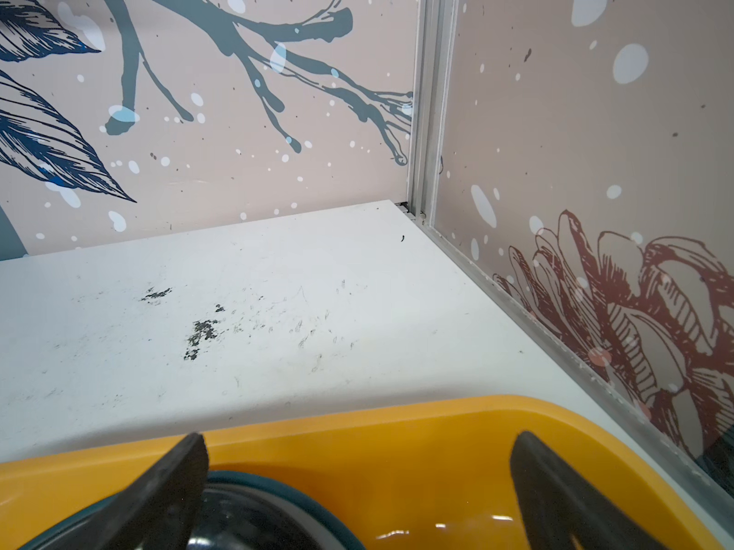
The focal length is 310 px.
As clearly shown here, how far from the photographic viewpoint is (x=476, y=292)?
1.090ft

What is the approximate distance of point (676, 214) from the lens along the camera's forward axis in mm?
215

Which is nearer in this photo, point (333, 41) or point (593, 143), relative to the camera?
point (593, 143)

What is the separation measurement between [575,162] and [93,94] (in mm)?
523

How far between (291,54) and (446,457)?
1.471ft

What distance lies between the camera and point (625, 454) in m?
0.130

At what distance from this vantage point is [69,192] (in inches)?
15.25

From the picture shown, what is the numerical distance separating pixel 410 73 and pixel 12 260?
57.7cm

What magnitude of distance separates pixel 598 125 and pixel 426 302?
0.199m

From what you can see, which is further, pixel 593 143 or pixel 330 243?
pixel 330 243

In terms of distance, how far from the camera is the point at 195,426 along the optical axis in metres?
0.216

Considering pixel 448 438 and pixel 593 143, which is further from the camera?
pixel 593 143

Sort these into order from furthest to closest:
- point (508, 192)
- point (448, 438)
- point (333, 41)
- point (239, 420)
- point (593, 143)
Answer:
point (333, 41) → point (508, 192) → point (593, 143) → point (239, 420) → point (448, 438)

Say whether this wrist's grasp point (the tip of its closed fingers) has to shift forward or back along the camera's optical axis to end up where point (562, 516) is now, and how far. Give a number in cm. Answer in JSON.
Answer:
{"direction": "back", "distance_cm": 2.1}

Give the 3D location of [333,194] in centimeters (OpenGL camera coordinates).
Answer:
(-5.6, 12.4, -50.7)

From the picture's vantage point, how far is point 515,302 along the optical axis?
389mm

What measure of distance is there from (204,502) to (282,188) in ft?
1.376

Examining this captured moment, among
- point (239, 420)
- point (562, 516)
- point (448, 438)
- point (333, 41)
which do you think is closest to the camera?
point (562, 516)

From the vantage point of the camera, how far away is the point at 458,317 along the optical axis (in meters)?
0.302

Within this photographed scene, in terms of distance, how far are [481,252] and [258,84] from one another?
0.367 meters

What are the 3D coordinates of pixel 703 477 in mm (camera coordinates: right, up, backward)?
(249, -141, -236)

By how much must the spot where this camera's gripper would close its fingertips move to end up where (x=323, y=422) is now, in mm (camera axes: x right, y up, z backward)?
(-17, -13, -46)

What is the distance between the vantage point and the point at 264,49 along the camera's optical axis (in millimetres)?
384

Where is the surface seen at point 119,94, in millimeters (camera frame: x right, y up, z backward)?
(-298, 203, -360)

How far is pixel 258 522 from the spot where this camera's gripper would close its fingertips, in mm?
56

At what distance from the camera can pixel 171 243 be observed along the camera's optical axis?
41.4 cm

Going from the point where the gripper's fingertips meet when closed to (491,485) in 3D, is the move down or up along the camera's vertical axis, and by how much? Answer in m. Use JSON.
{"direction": "down", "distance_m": 0.053}
